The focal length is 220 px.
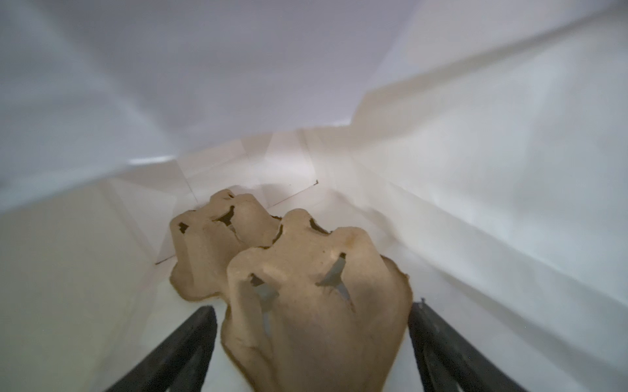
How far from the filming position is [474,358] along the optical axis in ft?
0.21

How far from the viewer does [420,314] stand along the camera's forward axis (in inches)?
3.39

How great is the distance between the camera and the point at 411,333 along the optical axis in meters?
0.09

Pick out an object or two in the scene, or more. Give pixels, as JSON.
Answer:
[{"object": "pulp cup carrier", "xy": [306, 265]}]

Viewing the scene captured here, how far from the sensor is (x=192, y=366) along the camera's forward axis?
0.08 m
